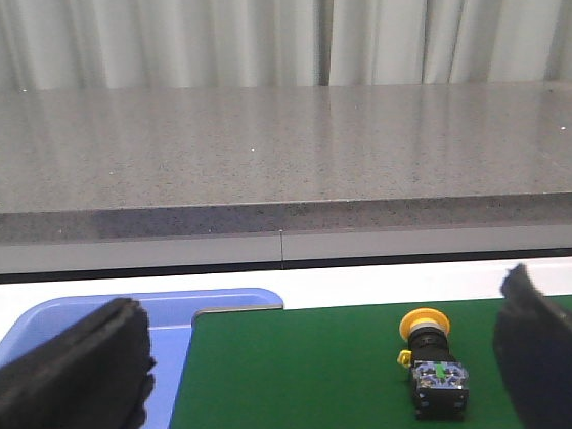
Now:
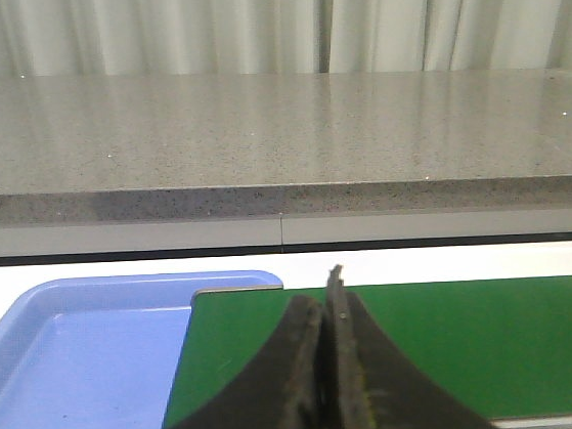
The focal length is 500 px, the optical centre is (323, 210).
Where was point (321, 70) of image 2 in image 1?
[321, 82]
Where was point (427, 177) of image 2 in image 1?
[426, 194]
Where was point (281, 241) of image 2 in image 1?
[282, 257]
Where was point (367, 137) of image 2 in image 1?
[367, 153]
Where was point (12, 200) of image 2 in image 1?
[14, 218]
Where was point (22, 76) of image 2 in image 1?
[23, 90]
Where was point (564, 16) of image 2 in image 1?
[562, 29]
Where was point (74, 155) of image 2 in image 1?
[75, 171]
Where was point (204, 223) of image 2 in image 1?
[204, 240]
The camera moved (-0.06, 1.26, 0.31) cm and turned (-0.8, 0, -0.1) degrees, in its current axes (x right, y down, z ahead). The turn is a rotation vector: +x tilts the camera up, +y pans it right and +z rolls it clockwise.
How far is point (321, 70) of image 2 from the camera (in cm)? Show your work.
Match in image 1: (321, 82)
Lens distortion: small
Corrected for the turn = (321, 82) rotated by (0.8, 0, 0.1) degrees = (321, 75)
Parallax in y = 75 - 70 = 5 px, too small to triangulate
Estimated depth ≈ 121.2 cm
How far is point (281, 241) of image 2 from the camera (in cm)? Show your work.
Match in image 1: (282, 257)
Lens distortion: small
Corrected for the turn = (282, 257) rotated by (0.8, 0, 0.1) degrees = (282, 250)
Parallax in y = 250 - 241 = 9 px, too small to triangulate
Estimated depth ≈ 62.7 cm
